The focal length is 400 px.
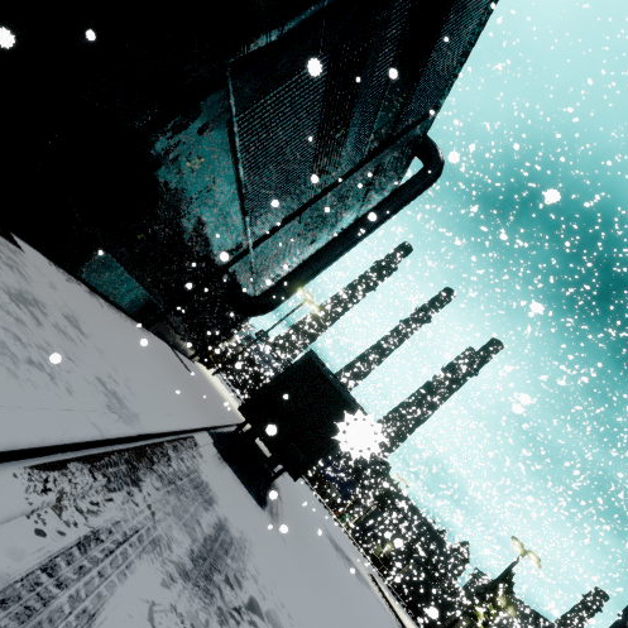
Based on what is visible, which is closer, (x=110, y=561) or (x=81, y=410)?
(x=110, y=561)

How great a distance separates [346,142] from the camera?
576 inches

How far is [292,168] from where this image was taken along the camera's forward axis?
13.2m

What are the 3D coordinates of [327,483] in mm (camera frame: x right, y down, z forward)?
(1943, 25702, 59931)

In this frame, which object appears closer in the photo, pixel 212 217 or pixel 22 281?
pixel 22 281

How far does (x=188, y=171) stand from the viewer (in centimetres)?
953

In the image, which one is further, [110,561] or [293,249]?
[293,249]

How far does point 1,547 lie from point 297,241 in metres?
18.0

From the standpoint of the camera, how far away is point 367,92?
12.9m

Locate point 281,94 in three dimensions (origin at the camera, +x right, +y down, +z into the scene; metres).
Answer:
(-0.82, -5.12, 9.85)

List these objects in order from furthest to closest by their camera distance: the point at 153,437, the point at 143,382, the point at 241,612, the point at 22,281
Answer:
1. the point at 143,382
2. the point at 153,437
3. the point at 22,281
4. the point at 241,612

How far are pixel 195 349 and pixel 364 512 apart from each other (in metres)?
42.9

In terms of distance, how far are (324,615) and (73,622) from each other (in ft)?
25.7

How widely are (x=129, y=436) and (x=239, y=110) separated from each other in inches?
281

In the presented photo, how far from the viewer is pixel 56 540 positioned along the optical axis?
270 cm

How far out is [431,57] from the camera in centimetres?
1417

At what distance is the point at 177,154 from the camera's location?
8.49 metres

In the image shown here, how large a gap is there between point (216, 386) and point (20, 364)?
927 inches

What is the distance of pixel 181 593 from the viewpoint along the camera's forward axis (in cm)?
374

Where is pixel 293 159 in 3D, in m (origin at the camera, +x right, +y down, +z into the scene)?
(-0.69, -4.72, 12.84)

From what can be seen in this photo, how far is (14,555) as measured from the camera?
7.47ft

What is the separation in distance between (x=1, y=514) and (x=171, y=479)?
381cm

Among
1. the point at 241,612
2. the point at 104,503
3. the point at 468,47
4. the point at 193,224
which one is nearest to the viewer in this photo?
the point at 104,503
